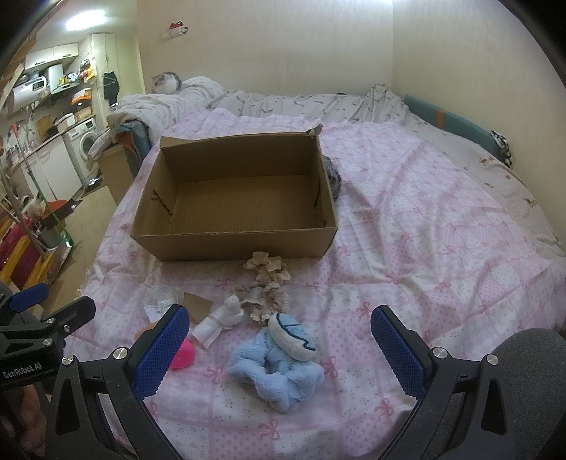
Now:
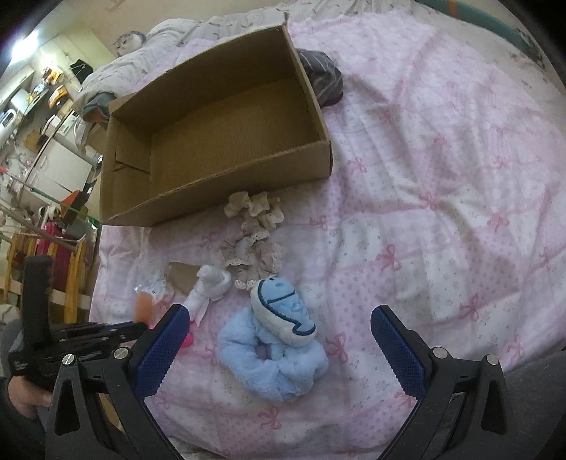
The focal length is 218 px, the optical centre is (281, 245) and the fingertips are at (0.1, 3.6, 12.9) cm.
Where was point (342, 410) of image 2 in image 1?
[335, 417]
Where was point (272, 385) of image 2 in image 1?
[284, 387]
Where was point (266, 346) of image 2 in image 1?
[271, 365]
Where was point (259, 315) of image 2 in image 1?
[276, 334]
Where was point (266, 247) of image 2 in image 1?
[278, 293]
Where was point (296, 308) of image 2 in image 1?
[304, 332]
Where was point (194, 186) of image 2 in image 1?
[225, 235]
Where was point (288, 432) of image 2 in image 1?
[287, 442]
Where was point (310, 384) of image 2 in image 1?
[313, 389]
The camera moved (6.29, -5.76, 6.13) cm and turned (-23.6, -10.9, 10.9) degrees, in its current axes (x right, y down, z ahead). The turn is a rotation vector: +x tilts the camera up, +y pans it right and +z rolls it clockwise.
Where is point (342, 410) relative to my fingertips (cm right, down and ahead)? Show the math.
Same point in image 1: (335, 417)
Lens distortion: noticeable, but triangulation still works here
With the camera's turn undone = (335, 417) rotated by (23.6, 10.9, -10.9) degrees = (387, 295)
Shift in y = 295 - 410 = -115 px
Pixels from centre = 295 - 245 = 50 px
Depth = (focal length * move down - pixels from centre * move ahead) / shift = (218 * (-5.76) - 50 * 6.13) / (-115) = (-1255.68 - 306.5) / (-115) = -1562.18 / (-115) = 13.6 cm
Right of the camera ~ 5.1 cm
Down from the camera ~ 13.5 cm
From the fingertips = (right, down, depth) - fingertips = (5.1, 13.5, 13.6) - (0.1, 3.6, 12.9) = (5.0, 9.9, 0.7) cm
If I closed now, would that point be between the fingertips? no
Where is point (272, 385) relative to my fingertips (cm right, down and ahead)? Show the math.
Same point in image 1: (284, 387)
Lens distortion: noticeable, but triangulation still works here
With the camera's turn undone = (284, 387) rotated by (23.6, 10.9, -10.9) degrees = (339, 278)
Shift in y = 278 - 385 = -107 px
Pixels from centre = 278 - 245 = 33 px
Depth = (focal length * move down - pixels from centre * move ahead) / shift = (218 * (-5.76) - 33 * 6.13) / (-107) = (-1255.68 - 202.29) / (-107) = -1457.97 / (-107) = 13.6 cm
Right of the camera ~ -0.6 cm
Down from the camera ~ 10.3 cm
From the fingertips = (right, down, depth) - fingertips = (-0.6, 10.3, 13.6) - (0.1, 3.6, 12.9) = (-0.7, 6.7, 0.7) cm
If I closed now, would that point be between the fingertips? no
